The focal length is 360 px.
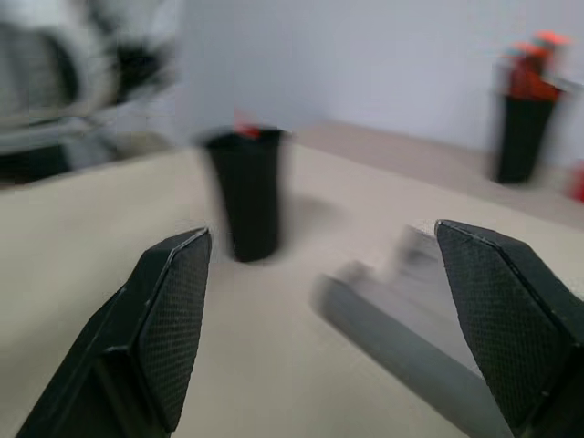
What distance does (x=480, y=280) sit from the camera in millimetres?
79

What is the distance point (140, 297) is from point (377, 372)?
0.215 m

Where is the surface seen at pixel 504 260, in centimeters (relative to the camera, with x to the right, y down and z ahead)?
(4.3, 0.8, 7.1)

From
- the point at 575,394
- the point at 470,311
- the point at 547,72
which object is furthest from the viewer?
the point at 547,72

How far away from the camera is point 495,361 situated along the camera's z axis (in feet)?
0.239

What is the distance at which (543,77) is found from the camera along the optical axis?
440mm

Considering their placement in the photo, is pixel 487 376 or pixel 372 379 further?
pixel 372 379

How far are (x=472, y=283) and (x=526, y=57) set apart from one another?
0.491 meters

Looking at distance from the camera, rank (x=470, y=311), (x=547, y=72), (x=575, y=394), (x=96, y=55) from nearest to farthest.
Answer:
(x=575, y=394) → (x=470, y=311) → (x=96, y=55) → (x=547, y=72)

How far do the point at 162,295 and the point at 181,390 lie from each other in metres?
0.022

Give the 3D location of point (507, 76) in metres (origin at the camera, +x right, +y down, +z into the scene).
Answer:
(0.289, -0.185, 0.464)

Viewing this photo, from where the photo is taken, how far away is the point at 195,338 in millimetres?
84

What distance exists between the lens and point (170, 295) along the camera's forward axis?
69mm

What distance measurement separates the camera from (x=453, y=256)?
0.093 meters

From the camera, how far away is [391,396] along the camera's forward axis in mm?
222

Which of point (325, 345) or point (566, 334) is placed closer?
point (566, 334)

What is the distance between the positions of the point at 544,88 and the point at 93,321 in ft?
1.799

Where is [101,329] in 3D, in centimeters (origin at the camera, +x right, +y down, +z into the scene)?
(-3.1, 1.9, 5.9)

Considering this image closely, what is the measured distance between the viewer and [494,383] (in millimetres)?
73

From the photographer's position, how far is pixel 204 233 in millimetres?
95

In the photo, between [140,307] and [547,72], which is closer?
[140,307]
